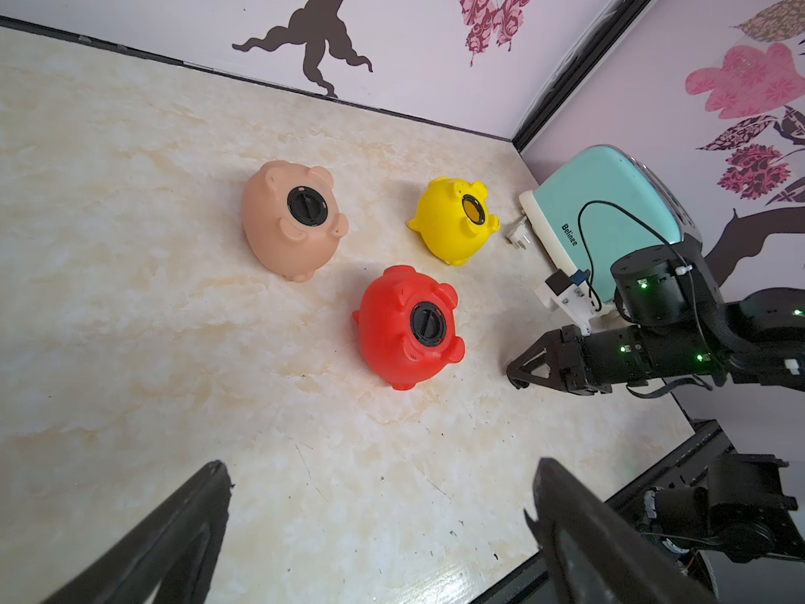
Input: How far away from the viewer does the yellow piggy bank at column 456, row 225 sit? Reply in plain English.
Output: Roughly 46.0 centimeters from the viewpoint.
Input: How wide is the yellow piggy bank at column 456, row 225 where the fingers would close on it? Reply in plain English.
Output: Close to 11.5 centimeters.
